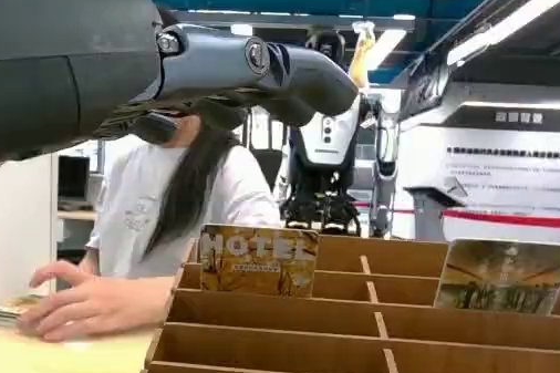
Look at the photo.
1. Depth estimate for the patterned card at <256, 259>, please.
Roughly 22.3 centimetres
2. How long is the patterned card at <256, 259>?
Roughly 5.4 centimetres
